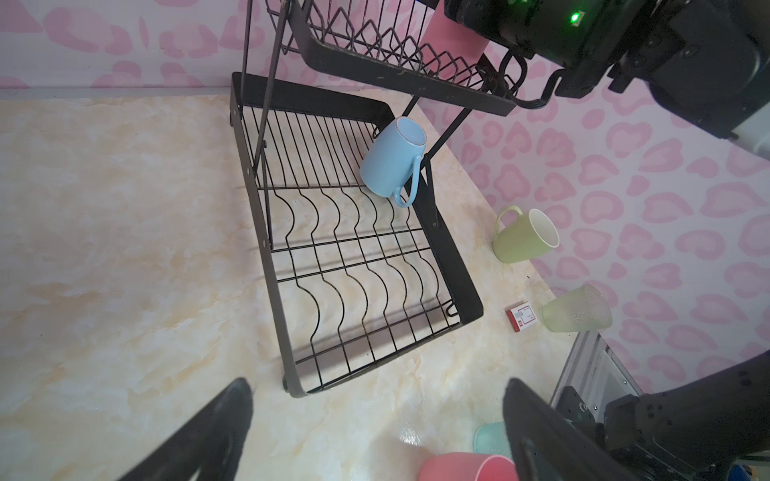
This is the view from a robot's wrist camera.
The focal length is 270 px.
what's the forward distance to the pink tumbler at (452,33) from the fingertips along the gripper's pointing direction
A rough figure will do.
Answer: 12 inches
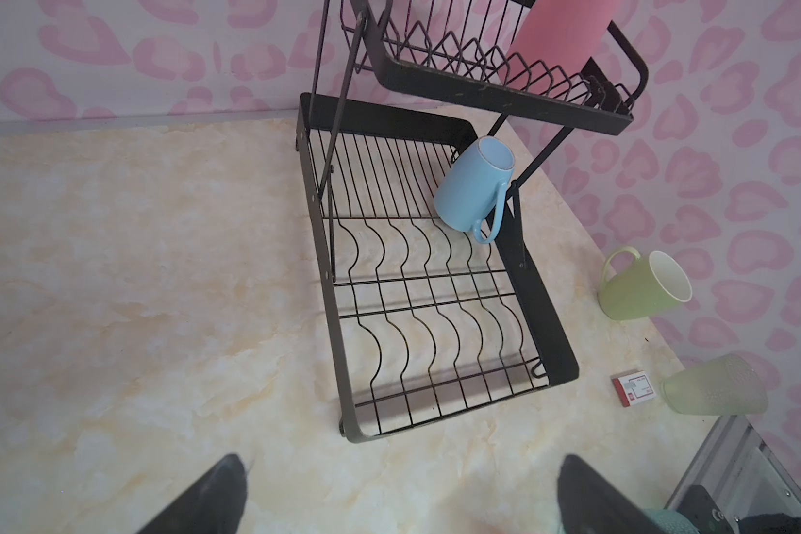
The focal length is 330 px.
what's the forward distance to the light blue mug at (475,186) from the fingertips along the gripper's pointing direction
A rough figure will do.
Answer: 15 inches
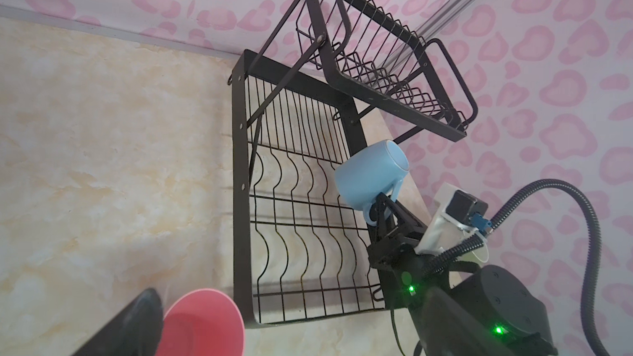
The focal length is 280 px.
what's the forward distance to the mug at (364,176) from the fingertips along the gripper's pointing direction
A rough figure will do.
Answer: 12 inches
